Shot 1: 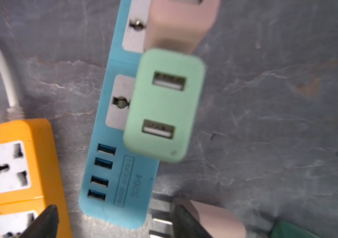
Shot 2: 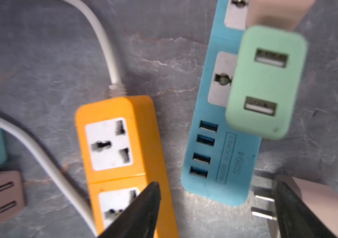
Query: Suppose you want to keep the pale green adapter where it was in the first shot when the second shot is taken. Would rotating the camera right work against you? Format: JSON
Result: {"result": "no"}
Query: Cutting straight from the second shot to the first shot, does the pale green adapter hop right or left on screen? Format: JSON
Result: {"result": "left"}
